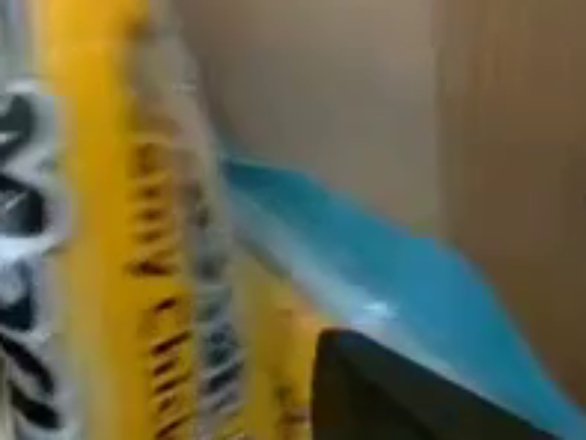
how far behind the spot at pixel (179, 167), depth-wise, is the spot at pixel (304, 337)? 0.022 meters, approximately.
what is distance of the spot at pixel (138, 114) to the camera Roughly 0.092 meters.
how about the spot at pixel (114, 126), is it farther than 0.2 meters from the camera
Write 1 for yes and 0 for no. 0
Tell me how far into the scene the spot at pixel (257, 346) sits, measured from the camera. About 0.113 meters from the camera.
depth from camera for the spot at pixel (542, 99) About 0.129 meters from the camera.
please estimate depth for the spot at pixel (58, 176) Around 0.090 meters.
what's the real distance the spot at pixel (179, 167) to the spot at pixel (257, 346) It comes to 0.026 meters.
